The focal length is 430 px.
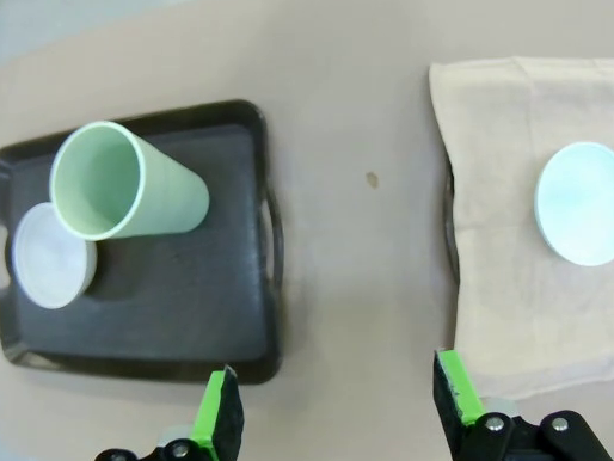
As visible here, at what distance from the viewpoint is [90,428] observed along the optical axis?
434 mm

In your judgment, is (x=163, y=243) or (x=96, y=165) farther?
(x=163, y=243)

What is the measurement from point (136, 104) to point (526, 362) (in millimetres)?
479

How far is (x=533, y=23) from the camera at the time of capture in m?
0.401

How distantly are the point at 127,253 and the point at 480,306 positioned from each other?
0.359 m

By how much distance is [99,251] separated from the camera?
0.426 m

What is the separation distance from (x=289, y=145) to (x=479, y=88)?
0.666ft

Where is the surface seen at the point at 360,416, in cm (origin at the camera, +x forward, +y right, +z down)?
(43.1, 5.6, 19.8)

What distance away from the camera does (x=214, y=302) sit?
42.5cm

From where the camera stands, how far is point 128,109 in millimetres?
430

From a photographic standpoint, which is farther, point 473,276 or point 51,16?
point 51,16

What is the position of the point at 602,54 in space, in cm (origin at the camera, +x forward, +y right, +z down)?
(39.0, 34.3, -20.1)

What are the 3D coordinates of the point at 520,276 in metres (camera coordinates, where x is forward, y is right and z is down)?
(0.377, 0.203, 0.045)

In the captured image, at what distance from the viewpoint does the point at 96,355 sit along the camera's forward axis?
0.425m

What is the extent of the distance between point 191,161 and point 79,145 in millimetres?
156

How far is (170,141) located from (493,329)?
0.373m

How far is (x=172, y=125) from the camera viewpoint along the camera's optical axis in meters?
0.424

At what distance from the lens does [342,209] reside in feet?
1.408

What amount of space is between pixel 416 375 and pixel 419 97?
29.0 cm

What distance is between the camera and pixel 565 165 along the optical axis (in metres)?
0.369

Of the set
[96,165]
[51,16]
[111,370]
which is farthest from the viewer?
[51,16]

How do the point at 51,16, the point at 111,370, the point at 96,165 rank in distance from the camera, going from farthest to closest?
1. the point at 51,16
2. the point at 111,370
3. the point at 96,165
